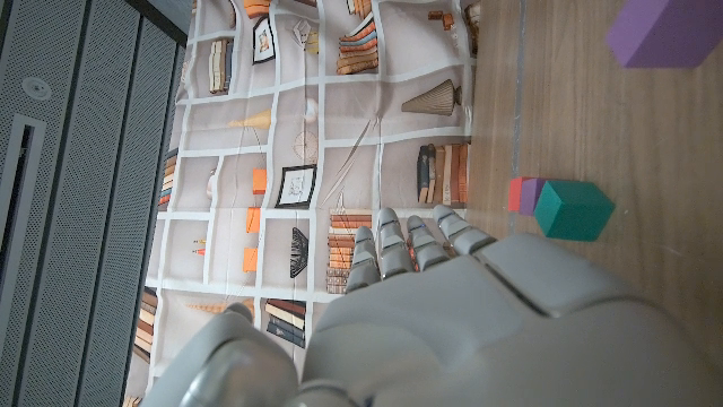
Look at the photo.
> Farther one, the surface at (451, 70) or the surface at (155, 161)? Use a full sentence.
Of the pair the surface at (451, 70) and the surface at (155, 161), the one farther out is the surface at (155, 161).
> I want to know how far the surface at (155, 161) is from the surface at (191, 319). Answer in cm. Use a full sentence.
The surface at (155, 161) and the surface at (191, 319) are 110.8 cm apart.
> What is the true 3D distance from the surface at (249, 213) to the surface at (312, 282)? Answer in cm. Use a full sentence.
The segment joining the surface at (249, 213) and the surface at (312, 282) has a length of 23.9 cm.
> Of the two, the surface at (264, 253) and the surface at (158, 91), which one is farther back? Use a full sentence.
Measured from the camera, the farther of the surface at (264, 253) and the surface at (158, 91) is the surface at (158, 91).
